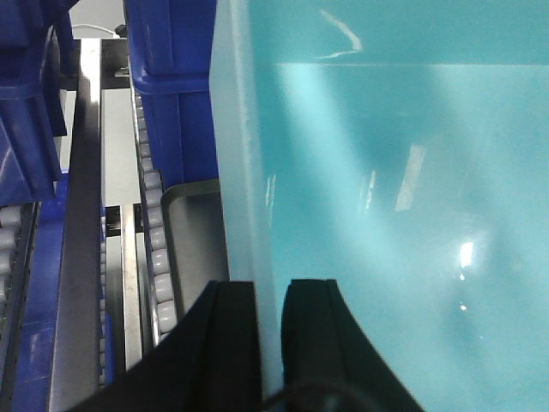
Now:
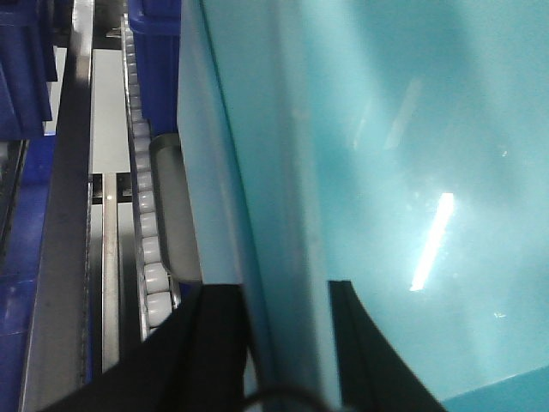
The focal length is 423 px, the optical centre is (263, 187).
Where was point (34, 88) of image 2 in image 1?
[43, 152]
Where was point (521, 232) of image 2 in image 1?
out of view
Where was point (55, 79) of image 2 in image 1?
[64, 133]
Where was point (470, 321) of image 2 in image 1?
out of view
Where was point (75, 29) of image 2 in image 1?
[83, 77]
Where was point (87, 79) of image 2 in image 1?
[96, 133]
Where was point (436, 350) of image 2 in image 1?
out of view
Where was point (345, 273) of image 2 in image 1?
hidden
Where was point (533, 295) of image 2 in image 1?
out of view
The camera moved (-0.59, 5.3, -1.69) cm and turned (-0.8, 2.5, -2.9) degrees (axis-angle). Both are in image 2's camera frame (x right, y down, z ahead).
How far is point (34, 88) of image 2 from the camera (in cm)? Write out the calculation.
In image 1: (43, 152)
Lens distortion: small
Without the rotation = (43, 152) rotated by (0.8, -2.5, 2.9) degrees = (21, 133)
Shift in y = 133 − 88 = 45 px
Pixels from centre = 133 − 187 = -54 px
Depth = (focal length × move down − pixels from centre × move ahead) ÷ shift = (423 × 5.3 − (-54) × (-1.69)) ÷ 45 = (2241.9 − 91.26) ÷ 45 = 2150.64 ÷ 45 = 47.8 cm
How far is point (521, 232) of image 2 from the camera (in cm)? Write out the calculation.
In image 1: out of view, so can't triangulate
Depth by eye ≈ 22.0 cm
